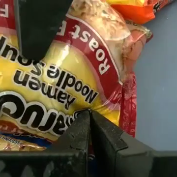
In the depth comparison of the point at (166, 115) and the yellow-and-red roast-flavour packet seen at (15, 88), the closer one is the yellow-and-red roast-flavour packet seen at (15, 88).
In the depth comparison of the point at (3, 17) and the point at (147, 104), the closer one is the point at (3, 17).
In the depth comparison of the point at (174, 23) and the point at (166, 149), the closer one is the point at (166, 149).
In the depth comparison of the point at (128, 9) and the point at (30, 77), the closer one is the point at (30, 77).
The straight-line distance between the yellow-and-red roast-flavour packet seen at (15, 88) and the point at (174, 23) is 165 mm.
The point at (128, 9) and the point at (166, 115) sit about 81 mm from each other.
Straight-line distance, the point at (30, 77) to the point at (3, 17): 32 mm.
